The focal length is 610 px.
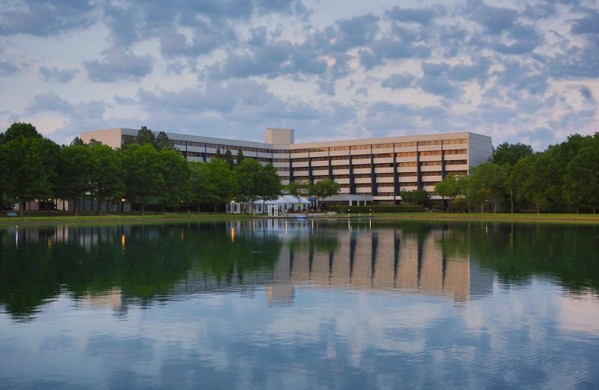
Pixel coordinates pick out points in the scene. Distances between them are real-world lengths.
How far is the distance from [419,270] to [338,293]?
608cm

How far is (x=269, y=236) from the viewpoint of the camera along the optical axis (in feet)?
145

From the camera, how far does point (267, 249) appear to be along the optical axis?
31.3 m

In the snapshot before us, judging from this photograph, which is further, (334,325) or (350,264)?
(350,264)

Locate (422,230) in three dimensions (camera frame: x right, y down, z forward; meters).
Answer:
(11.07, 3.16, 54.66)

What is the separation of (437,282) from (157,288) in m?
8.23

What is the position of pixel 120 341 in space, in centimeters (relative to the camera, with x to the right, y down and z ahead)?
(-316, 259, 1078)

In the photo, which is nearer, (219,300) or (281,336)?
(281,336)

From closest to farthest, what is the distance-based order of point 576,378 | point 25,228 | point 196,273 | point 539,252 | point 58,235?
point 576,378, point 196,273, point 539,252, point 58,235, point 25,228

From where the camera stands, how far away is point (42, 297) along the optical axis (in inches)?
612

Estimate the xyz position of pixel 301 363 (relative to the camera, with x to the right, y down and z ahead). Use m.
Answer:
(0.03, 2.59, 9.41)

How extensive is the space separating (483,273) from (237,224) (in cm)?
5428

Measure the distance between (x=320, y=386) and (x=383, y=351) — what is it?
2082mm

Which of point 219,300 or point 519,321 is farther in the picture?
point 219,300

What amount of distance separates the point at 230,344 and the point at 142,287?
290 inches

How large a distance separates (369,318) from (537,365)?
4099 mm

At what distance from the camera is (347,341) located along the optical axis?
424 inches

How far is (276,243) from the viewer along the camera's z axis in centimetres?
3547

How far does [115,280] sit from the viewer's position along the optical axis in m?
18.6

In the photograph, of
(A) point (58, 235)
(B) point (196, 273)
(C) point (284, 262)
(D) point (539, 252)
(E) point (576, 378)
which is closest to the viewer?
(E) point (576, 378)

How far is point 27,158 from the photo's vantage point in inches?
3142

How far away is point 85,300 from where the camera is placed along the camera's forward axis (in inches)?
592

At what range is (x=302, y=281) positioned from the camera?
18.5 metres
